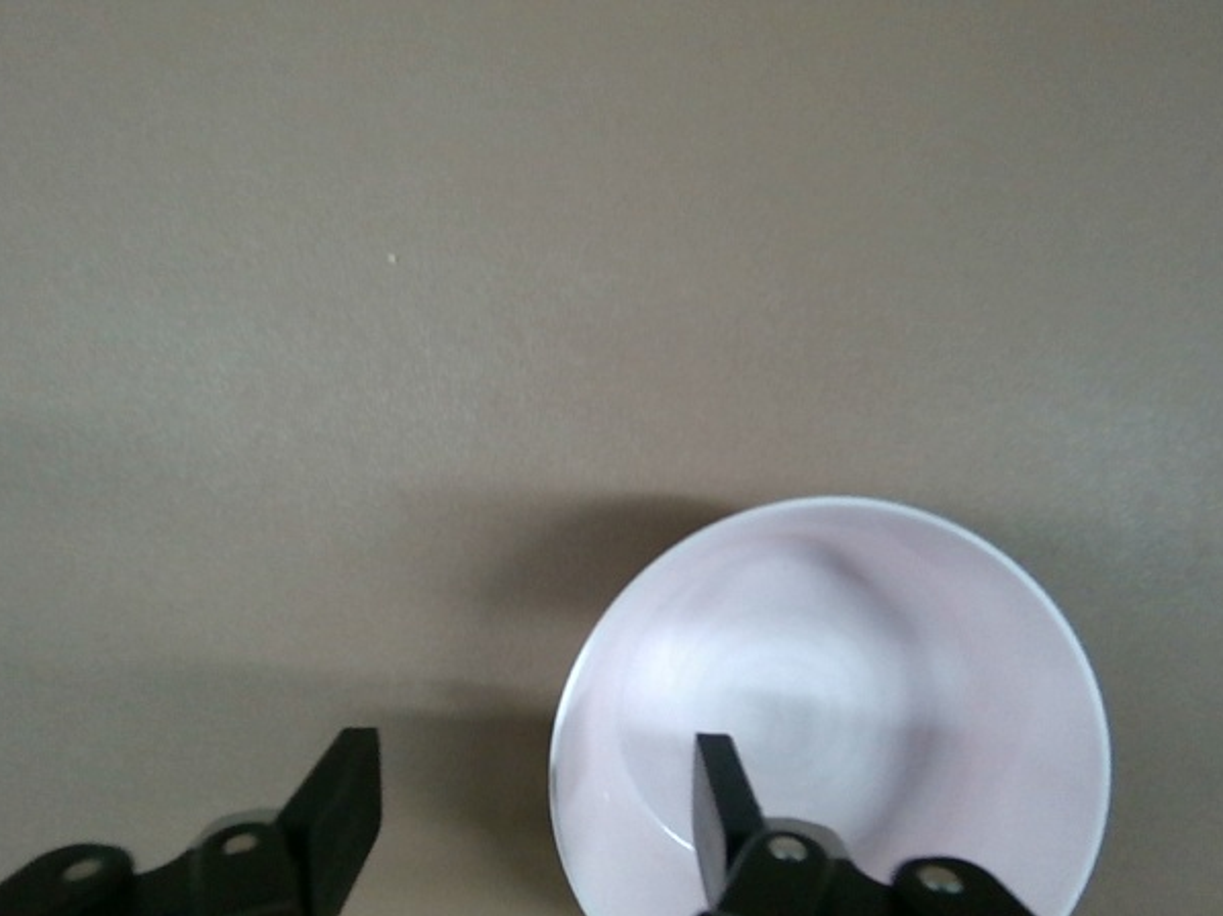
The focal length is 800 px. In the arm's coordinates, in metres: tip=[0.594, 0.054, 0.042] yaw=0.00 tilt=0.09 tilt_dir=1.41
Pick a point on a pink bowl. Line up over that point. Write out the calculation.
Pink bowl: at (843, 694)
Going straight down, the gripper lands at: (536, 788)
Offset right in the picture ≈ 0.080 m
Offset up in the picture ≈ 0.009 m
Picture right, in the arm's axes = (cos(yaw), sin(yaw)) = (cos(0.00), sin(0.00)) = (1.000, 0.000)
Picture up, in the arm's axes = (-sin(yaw), cos(yaw)) = (0.000, 1.000)
Move = offset right * picture right + offset up * picture up = 0.080 * (1.000, 0.000) + 0.009 * (0.000, 1.000) = (0.080, 0.009) m
Target = tip + move = (0.594, 0.054) + (0.080, 0.009) = (0.674, 0.063) m
Length of the move = sqrt(0.080^2 + 0.009^2) = 0.081 m
Already lined up (within 0.02 m)? 0.081 >= 0.02, so no
